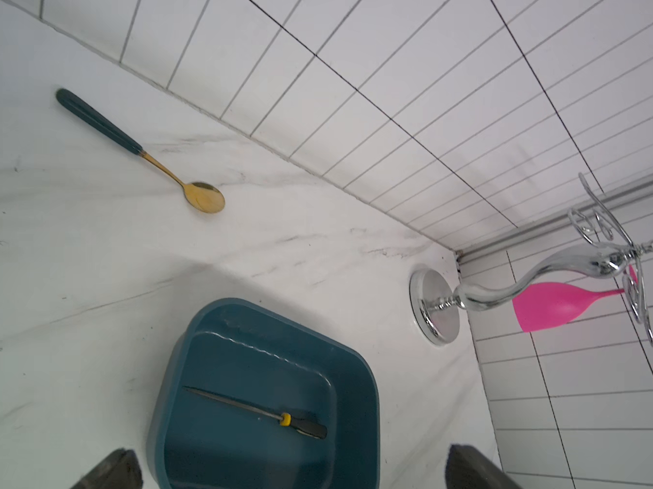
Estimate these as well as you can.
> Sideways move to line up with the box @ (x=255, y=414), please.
2.8 centimetres to the left
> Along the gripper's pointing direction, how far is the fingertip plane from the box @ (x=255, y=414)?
19.0 centimetres
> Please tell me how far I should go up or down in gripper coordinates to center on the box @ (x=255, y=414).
19.7 centimetres down
